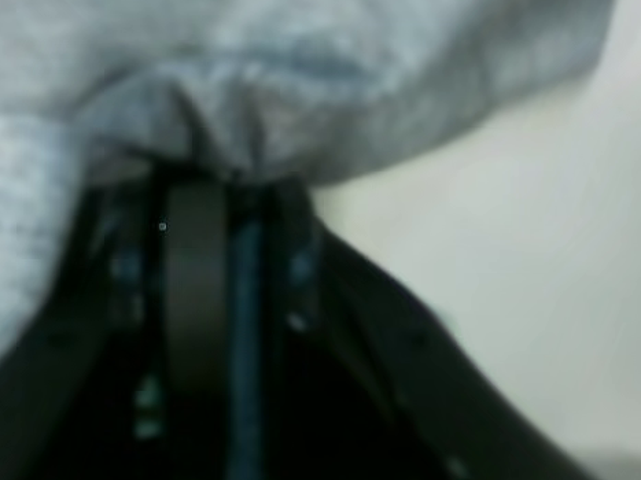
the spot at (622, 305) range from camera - 0.135 metres
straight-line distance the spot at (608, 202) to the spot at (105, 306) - 0.084 metres
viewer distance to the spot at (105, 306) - 0.087 metres
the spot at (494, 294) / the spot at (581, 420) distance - 0.034 metres
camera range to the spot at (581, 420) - 0.143 metres
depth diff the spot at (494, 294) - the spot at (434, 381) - 0.053 metres
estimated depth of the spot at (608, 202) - 0.127 metres
